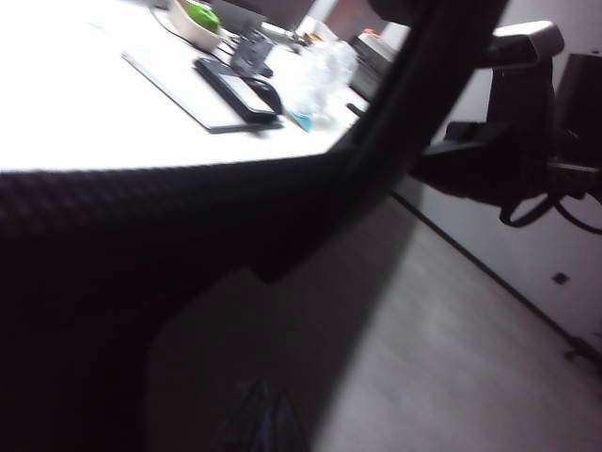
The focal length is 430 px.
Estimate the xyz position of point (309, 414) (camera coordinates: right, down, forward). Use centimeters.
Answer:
(0.3, 66.2, 151.3)

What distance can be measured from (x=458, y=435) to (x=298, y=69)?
5.756 ft

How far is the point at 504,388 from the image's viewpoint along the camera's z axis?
103.76 inches

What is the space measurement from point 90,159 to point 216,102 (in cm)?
37.3

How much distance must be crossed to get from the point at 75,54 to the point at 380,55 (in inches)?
62.15

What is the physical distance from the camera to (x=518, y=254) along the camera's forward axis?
4155 mm

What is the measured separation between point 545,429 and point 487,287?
1.632m

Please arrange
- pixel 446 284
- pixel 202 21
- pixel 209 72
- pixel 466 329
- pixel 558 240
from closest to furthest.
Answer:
pixel 209 72, pixel 202 21, pixel 466 329, pixel 446 284, pixel 558 240

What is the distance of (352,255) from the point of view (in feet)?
9.012

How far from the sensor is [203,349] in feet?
4.720

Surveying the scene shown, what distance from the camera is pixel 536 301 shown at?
421.2 cm

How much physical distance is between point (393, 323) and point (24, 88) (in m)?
2.177

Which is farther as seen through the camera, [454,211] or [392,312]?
[454,211]

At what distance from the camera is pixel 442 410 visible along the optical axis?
2043 millimetres

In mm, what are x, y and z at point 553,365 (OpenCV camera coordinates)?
(1972, 1118, 3461)

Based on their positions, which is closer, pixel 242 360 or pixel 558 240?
pixel 242 360

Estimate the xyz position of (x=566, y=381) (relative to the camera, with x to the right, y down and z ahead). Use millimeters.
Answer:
(2017, 1210, 3355)

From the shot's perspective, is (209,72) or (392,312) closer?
(209,72)

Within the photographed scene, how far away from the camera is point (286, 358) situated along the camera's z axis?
1.653 m

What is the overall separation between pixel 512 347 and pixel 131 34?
3.272 metres

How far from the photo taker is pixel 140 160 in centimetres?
52.1

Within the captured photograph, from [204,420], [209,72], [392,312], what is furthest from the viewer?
[392,312]

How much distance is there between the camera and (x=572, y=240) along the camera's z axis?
393.1 centimetres
